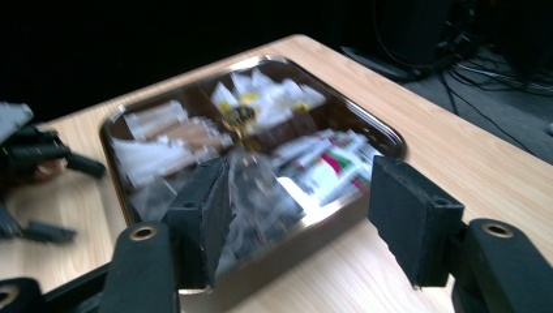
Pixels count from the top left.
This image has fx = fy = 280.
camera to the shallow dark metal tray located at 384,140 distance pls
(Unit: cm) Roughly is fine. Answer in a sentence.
Seen from the camera, the shallow dark metal tray located at 384,140 lies at a depth of 29 cm.
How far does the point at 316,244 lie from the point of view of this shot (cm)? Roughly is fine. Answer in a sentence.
The point at 316,244 lies at roughly 25 cm from the camera.
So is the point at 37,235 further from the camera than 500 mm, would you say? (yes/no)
no
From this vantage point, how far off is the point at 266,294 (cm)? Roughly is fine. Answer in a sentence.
The distance from the camera to the point at 266,294 is 24 cm.
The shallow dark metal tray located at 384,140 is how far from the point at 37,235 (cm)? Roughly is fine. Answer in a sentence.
The actual distance between the point at 37,235 and the shallow dark metal tray located at 384,140 is close to 34 cm.
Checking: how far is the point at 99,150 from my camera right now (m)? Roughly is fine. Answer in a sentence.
The range from the camera to the point at 99,150 is 0.37 m.
